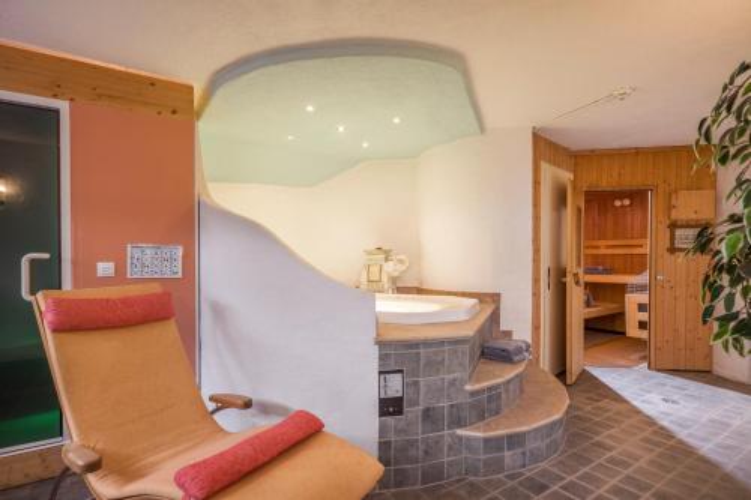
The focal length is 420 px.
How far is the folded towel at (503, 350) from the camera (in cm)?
285.5
